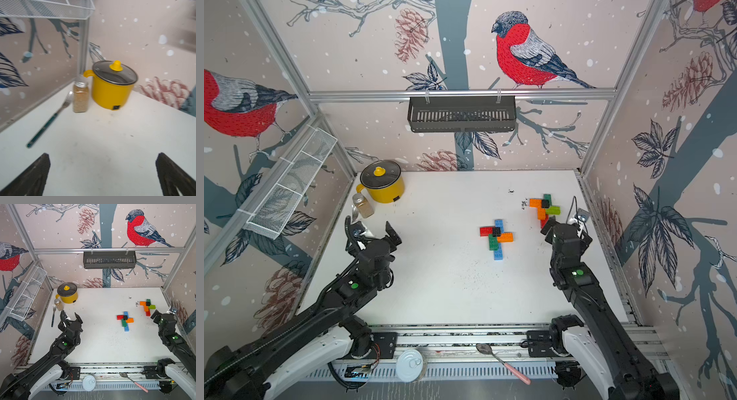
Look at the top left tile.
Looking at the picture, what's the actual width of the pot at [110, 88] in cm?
17.1 cm

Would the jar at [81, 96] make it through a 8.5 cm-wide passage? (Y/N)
Y

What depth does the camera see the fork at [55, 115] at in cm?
35.8 cm

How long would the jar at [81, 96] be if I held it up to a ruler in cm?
12.3 cm

